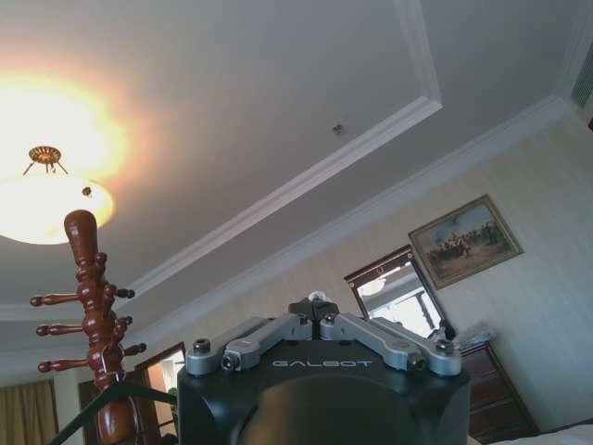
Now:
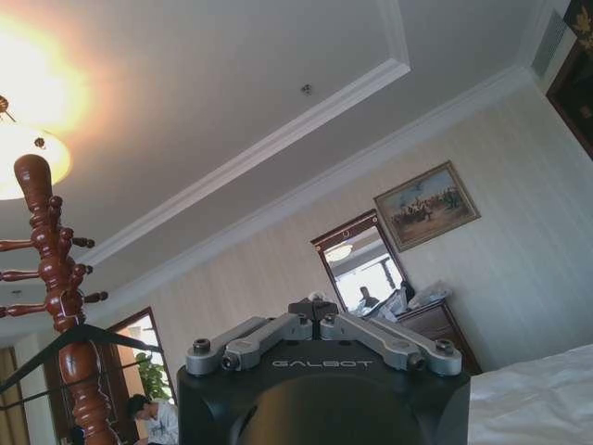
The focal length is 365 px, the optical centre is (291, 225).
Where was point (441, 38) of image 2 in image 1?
[473, 75]
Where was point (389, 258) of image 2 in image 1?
[426, 293]
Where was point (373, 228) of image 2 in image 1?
[408, 264]
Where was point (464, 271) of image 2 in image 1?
[508, 310]
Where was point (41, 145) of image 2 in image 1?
[88, 193]
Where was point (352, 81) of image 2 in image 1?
[383, 119]
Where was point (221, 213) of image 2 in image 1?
[254, 250]
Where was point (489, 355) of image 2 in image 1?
[543, 406]
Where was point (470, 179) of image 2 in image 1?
[509, 213]
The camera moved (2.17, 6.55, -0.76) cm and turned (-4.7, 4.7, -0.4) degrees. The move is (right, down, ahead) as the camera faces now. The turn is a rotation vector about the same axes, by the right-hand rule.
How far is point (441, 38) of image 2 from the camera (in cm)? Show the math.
Match in image 1: (473, 75)
Lens distortion: small
With the camera's turn undone = (473, 75) rotated by (4.7, -4.7, 0.4) degrees = (444, 46)
Shift in y = 46 - 38 = 8 px, too small to triangulate
Depth by eye ~ 254.2 cm
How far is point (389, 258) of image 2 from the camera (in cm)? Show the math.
Match in image 1: (426, 293)
Lens distortion: small
With the camera's turn undone = (426, 293) rotated by (4.7, -4.7, 0.4) degrees = (391, 262)
Shift in y = 262 - 258 = 4 px, too small to triangulate
Depth by eye ~ 355.9 cm
